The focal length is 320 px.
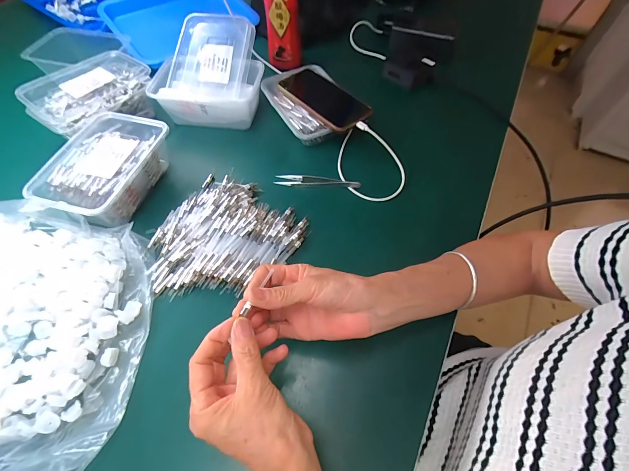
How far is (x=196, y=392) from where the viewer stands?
0.235 meters

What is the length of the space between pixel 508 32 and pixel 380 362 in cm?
131.1

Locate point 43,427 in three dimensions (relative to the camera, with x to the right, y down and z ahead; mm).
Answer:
(-256, 182, 298)

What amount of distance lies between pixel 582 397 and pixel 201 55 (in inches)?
25.69

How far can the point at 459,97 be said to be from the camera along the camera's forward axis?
63.5 centimetres

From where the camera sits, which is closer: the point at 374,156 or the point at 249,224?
the point at 249,224

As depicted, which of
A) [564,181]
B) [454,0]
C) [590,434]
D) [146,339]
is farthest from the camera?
[564,181]

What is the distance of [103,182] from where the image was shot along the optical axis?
15.98 inches

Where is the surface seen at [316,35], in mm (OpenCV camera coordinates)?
(4, -432, 688)

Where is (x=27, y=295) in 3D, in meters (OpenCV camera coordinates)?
(-0.336, 0.071, 0.372)

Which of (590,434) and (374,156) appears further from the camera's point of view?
(374,156)

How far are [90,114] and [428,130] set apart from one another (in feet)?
1.996

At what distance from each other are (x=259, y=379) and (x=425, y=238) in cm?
30.7

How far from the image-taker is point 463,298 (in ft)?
1.064

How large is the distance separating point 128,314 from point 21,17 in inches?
37.30

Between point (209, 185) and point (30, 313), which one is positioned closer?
point (30, 313)

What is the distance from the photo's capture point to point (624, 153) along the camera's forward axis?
155.7 centimetres

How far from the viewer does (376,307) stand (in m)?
0.287

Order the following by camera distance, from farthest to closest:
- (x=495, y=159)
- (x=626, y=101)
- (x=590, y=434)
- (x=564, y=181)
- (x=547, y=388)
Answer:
(x=564, y=181)
(x=626, y=101)
(x=495, y=159)
(x=547, y=388)
(x=590, y=434)

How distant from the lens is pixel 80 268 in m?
0.384

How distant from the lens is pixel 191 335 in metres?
0.356

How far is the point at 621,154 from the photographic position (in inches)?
61.43

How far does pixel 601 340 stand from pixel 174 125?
61.6 cm
